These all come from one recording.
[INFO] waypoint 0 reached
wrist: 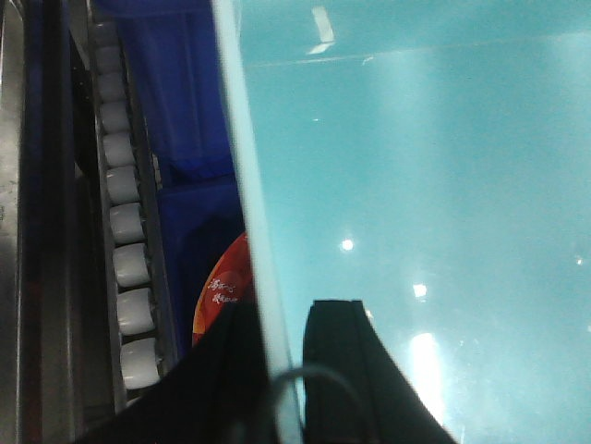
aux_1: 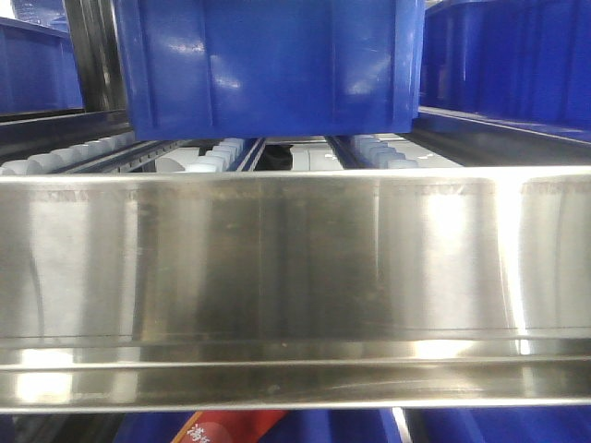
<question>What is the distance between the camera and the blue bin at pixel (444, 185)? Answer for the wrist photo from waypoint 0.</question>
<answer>Roughly 21.1 cm.</answer>
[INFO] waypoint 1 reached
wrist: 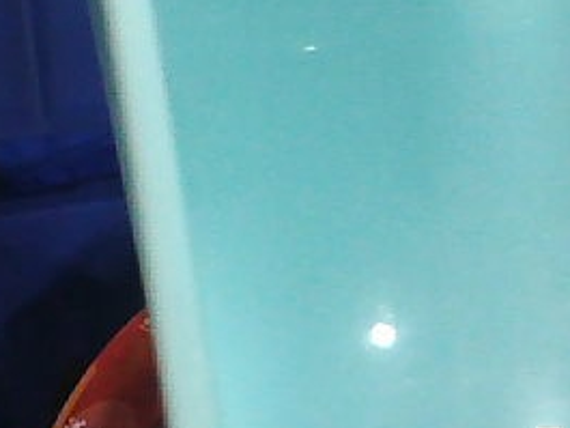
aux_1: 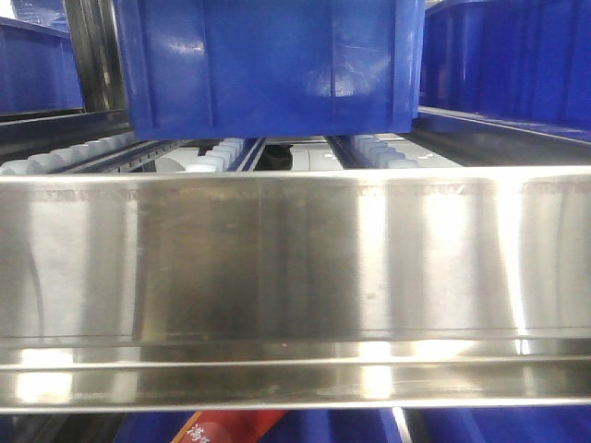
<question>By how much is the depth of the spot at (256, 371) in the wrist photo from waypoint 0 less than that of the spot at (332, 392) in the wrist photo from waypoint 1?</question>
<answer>11.2 cm.</answer>
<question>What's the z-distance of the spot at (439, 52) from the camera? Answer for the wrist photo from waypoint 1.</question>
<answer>Roughly 21.6 cm.</answer>
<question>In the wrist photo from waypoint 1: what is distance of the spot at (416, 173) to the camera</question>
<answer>Roughly 21.0 cm.</answer>
